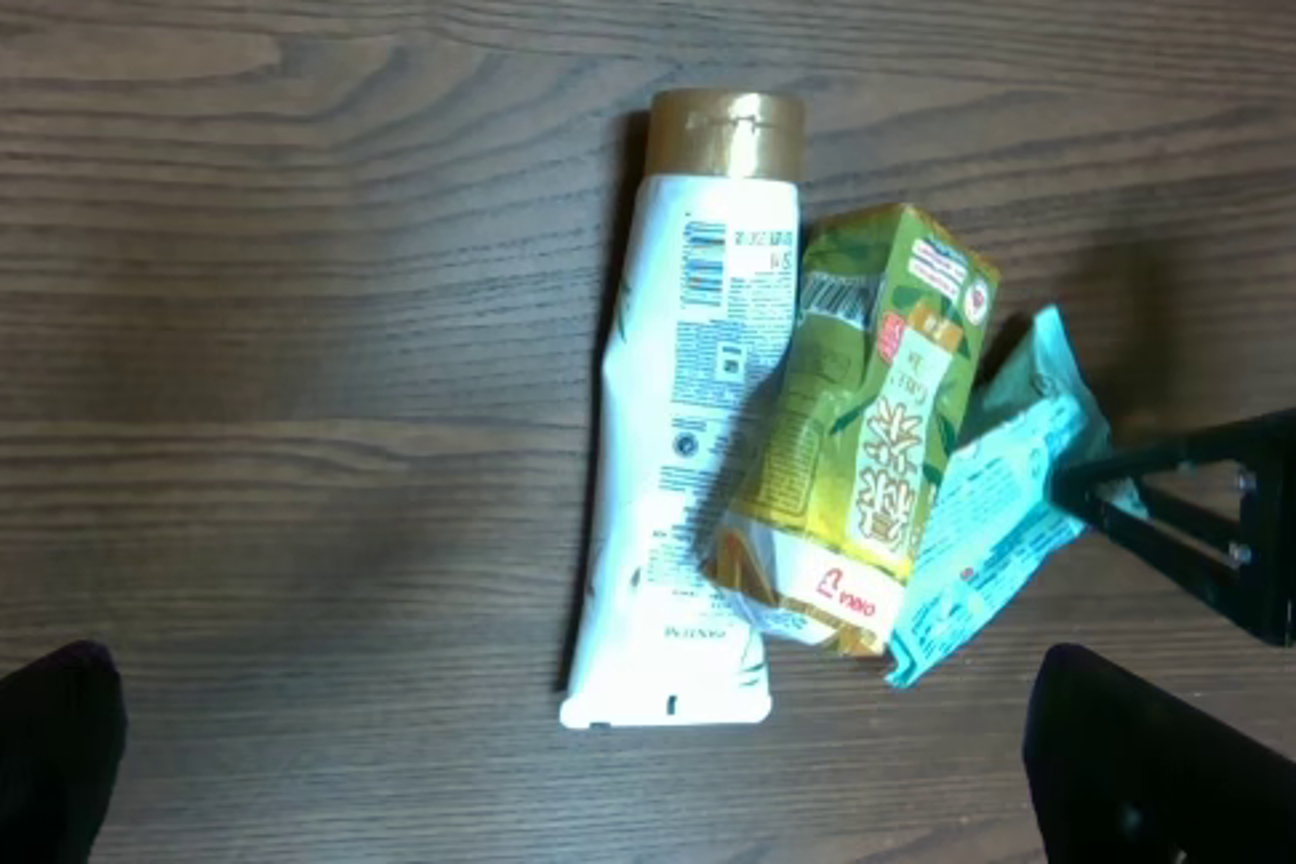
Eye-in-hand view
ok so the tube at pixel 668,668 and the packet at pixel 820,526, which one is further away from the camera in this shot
tube

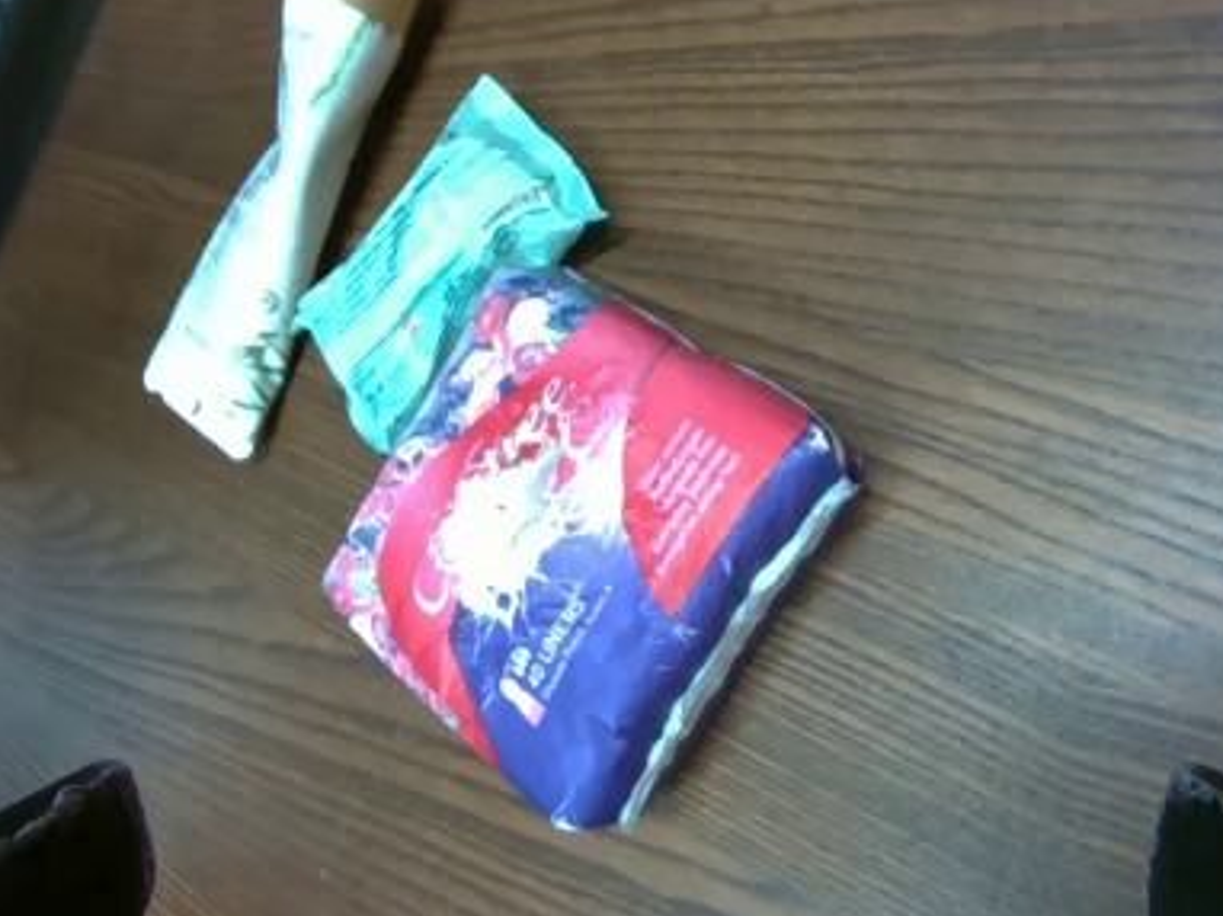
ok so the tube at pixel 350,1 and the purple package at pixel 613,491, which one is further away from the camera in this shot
tube

